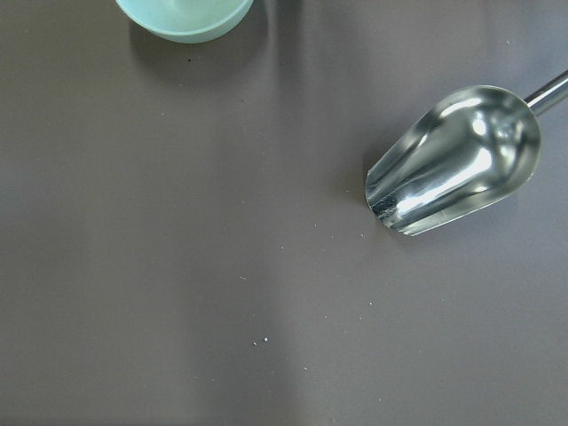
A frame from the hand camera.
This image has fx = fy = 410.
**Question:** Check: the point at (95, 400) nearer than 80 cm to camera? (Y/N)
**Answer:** Y.

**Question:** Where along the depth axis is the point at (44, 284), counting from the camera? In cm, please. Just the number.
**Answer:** 39.4

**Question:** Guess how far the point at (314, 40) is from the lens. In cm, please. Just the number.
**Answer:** 39.3

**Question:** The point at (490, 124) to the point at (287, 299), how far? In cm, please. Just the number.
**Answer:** 23.6

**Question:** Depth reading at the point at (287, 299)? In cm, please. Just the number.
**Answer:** 38.2

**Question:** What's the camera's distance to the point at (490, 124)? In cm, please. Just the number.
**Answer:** 35.4

